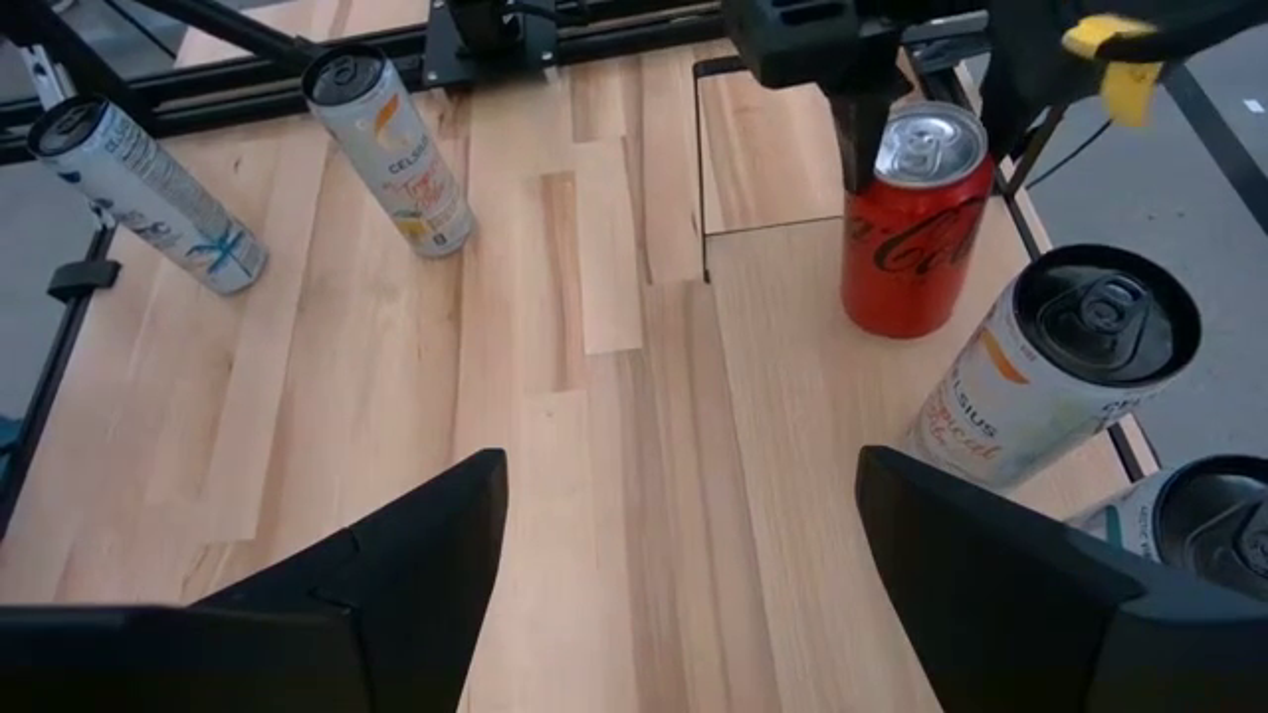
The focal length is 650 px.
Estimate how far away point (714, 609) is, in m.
0.38
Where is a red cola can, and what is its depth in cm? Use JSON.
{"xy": [914, 216], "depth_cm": 29.2}
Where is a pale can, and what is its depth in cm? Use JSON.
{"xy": [1185, 517], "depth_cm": 18.6}
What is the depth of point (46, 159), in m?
0.40
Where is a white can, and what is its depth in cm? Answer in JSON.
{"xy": [1084, 339], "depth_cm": 21.3}
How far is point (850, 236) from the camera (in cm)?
33.0
